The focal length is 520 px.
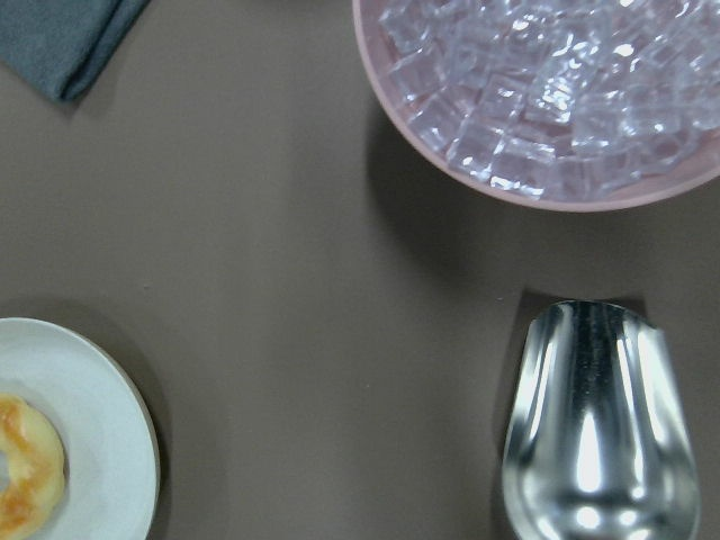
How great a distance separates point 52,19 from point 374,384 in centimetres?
34.3

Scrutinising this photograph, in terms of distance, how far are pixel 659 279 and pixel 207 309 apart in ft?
0.940

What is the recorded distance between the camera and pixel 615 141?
0.247 metres

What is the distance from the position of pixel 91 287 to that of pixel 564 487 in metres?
0.333

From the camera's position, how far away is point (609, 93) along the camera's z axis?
0.259m

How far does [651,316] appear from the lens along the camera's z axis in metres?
0.308

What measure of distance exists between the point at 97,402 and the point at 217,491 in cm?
10.6

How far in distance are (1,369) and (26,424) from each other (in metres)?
0.051

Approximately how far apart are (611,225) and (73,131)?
36.8cm

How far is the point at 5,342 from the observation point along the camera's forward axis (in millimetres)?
374

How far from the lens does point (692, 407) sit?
304 mm

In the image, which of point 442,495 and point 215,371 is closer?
point 442,495

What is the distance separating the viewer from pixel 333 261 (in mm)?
340

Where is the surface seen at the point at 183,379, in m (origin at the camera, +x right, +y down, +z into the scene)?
(-0.123, 0.077, 0.359)

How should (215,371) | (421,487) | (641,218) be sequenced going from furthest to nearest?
1. (215,371)
2. (421,487)
3. (641,218)

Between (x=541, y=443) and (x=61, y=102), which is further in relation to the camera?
(x=61, y=102)

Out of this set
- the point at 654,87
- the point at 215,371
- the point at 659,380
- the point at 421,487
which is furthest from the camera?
the point at 215,371

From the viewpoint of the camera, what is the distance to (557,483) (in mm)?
285

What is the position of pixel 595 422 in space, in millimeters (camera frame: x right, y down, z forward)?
(129, 85, 286)

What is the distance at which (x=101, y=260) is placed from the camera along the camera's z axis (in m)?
0.370

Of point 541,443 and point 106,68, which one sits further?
point 106,68

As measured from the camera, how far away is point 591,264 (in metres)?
0.313

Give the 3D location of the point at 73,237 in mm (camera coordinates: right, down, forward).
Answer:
(-207, -22, 373)
